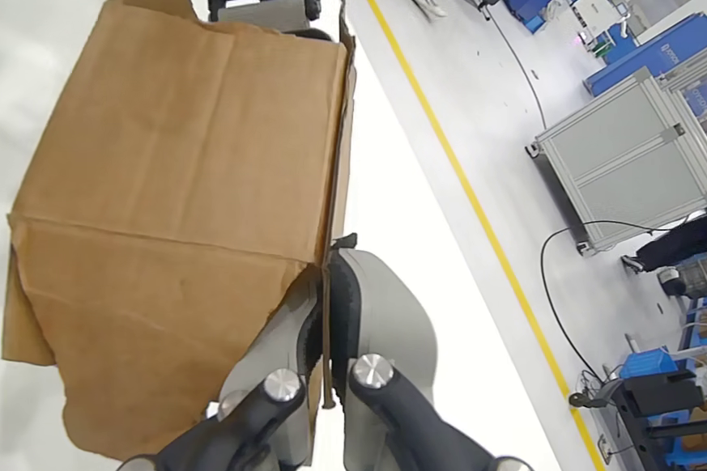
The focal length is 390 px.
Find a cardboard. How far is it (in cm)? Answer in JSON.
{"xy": [182, 187], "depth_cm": 10.6}
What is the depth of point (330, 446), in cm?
33.1
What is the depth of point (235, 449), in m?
0.07
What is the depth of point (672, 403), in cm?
185.8
